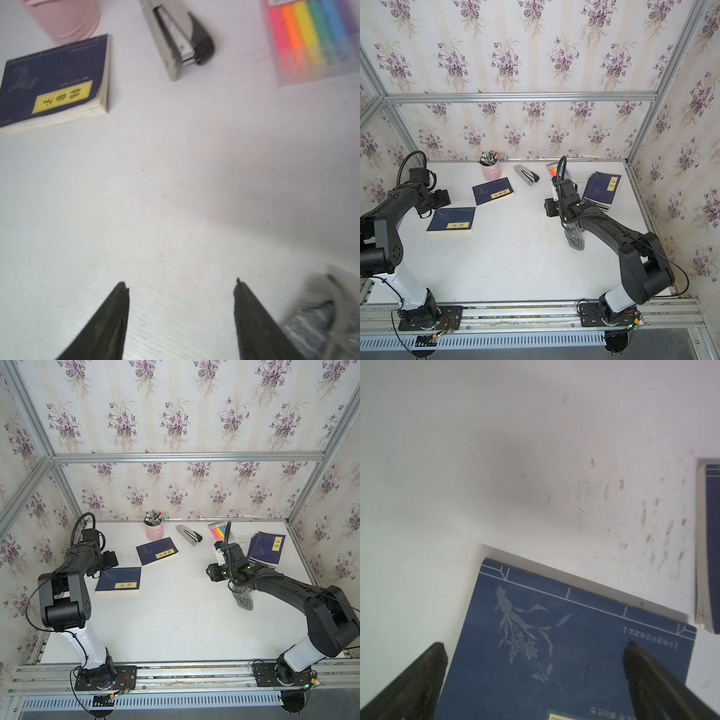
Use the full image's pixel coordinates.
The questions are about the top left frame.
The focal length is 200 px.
Query: In the direction the fingers point, how far is the cloth at pixel (355,327) ahead of the jaws in cm? No need to be exact. Say it as you would aloud.
Result: Three centimetres.
Query: does the gripper need to shift right to line up with the cloth at pixel (355,327)
Yes or no?
Result: Yes.
